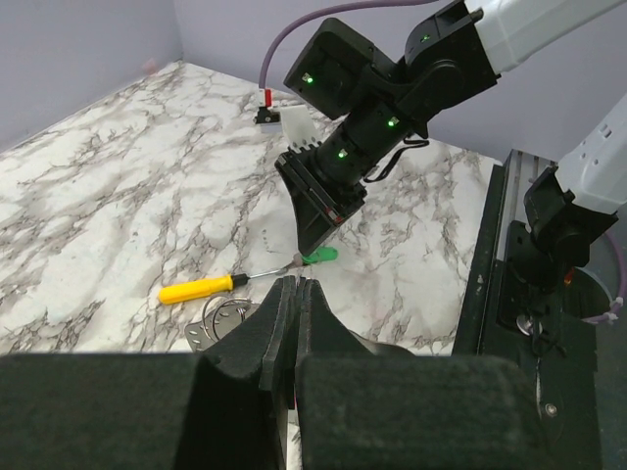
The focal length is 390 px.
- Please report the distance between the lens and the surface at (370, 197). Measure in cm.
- 59.7cm
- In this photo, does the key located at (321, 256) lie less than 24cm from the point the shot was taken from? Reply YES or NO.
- NO
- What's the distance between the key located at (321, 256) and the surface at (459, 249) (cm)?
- 19.9cm
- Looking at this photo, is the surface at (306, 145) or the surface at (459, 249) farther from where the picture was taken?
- the surface at (459, 249)
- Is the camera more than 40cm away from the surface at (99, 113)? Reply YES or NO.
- YES
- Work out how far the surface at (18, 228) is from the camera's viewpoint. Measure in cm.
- 48.5cm
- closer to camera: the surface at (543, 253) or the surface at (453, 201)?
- the surface at (543, 253)
